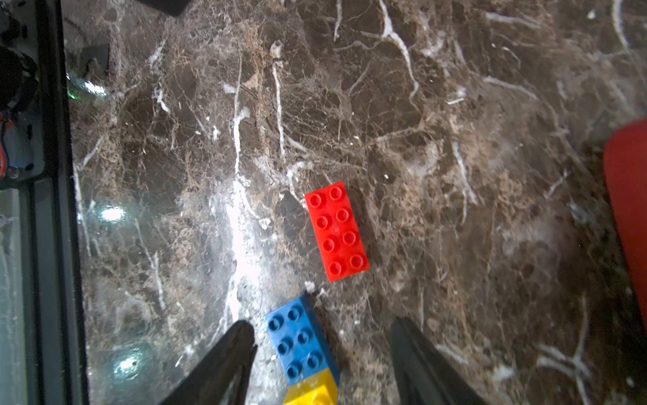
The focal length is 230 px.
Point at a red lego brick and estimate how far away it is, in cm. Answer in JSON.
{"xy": [340, 243], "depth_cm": 16.6}
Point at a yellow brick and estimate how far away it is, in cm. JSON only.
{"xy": [315, 391], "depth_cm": 14.1}
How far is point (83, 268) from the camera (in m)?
0.219
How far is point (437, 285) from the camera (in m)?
0.173
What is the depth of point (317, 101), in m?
0.201
